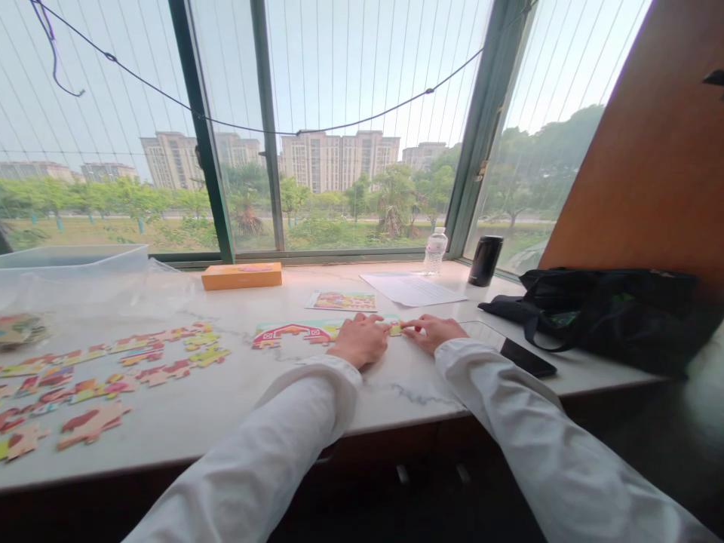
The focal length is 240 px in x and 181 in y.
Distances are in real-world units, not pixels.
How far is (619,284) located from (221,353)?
2.387ft

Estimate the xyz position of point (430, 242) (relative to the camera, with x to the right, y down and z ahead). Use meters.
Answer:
(0.235, -0.135, 0.867)

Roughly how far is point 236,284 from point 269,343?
13.13 inches

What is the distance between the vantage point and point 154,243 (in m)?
4.57

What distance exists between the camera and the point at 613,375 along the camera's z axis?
432 mm

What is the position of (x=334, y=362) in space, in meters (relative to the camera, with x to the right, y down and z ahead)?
(-0.038, 0.160, 0.317)

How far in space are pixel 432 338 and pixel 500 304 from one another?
10.37 inches

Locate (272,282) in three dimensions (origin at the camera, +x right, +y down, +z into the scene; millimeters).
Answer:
(-281, 45, 718)

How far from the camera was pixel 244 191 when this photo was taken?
645.5cm

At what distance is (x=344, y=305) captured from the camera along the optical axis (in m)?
0.61

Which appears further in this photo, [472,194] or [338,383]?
[472,194]

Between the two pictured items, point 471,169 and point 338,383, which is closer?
point 338,383

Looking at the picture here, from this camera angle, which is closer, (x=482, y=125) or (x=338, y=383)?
(x=338, y=383)

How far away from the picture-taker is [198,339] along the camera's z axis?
0.43 meters

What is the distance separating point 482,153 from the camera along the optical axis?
92.9 centimetres

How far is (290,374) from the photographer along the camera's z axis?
30.1 cm

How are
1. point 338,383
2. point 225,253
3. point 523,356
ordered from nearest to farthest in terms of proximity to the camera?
point 338,383 < point 523,356 < point 225,253

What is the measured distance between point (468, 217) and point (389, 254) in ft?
1.27

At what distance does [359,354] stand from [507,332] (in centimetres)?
32.4

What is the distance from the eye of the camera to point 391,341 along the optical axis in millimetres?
486

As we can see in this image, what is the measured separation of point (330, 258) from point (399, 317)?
1.842ft

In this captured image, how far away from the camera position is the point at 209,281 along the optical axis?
64.4cm

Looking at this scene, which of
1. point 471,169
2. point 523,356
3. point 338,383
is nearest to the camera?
point 338,383
